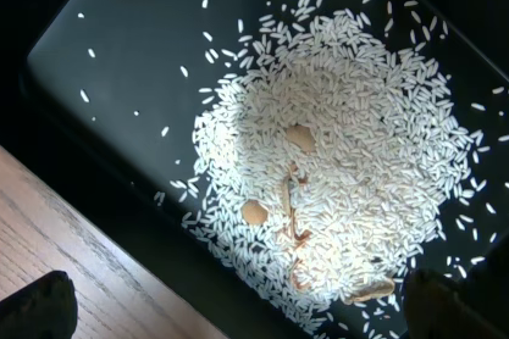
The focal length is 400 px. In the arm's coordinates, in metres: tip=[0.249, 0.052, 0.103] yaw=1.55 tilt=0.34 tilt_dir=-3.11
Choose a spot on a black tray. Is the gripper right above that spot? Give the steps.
Black tray: at (26, 111)
Where the gripper would land: (238, 191)
Gap right in the picture ≈ -0.109 m
Gap up in the picture ≈ 0.040 m
Picture right, in the arm's axes = (cos(yaw), sin(yaw)) = (cos(1.55), sin(1.55)) = (0.021, 1.000)
Picture up, in the arm's axes = (-sin(yaw), cos(yaw)) = (-1.000, 0.021)
Move = gap right × picture right + gap up × picture up = -0.109 × (0.021, 1.000) + 0.040 × (-1.000, 0.021) = (-0.042, -0.108) m
Goal = tip + move = (0.249, 0.052) + (-0.042, -0.108) = (0.207, -0.056) m
Distance to move = √((-0.042)² + (-0.108)²) = 0.116 m
Lined up (within 0.02 m)? 0.116 ≥ 0.02, so no
